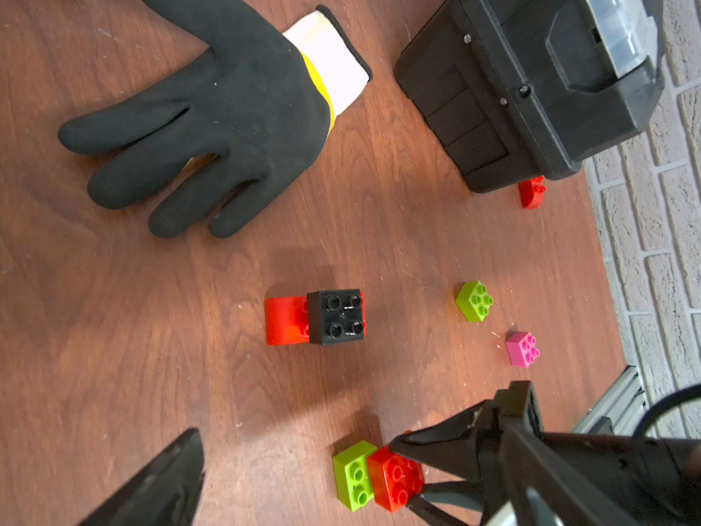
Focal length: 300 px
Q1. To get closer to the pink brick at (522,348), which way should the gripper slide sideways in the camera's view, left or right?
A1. Right.

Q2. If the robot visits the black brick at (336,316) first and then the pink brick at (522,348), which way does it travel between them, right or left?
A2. Right.

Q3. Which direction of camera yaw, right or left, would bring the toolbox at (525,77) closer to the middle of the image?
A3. Right.

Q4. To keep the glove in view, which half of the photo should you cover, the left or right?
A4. Right.

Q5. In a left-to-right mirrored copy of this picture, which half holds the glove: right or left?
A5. Right.

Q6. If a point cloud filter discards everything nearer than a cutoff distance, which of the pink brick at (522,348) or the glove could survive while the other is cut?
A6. The pink brick.

